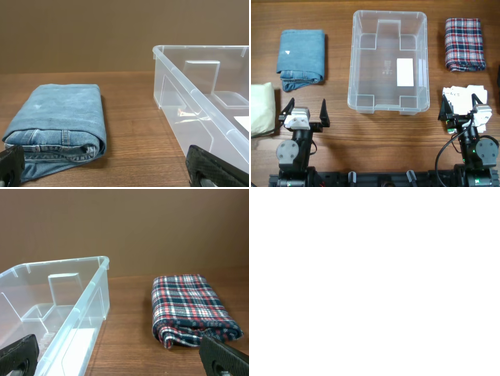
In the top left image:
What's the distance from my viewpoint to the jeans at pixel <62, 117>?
About 31.6 cm.
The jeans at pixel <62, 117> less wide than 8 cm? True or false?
False.
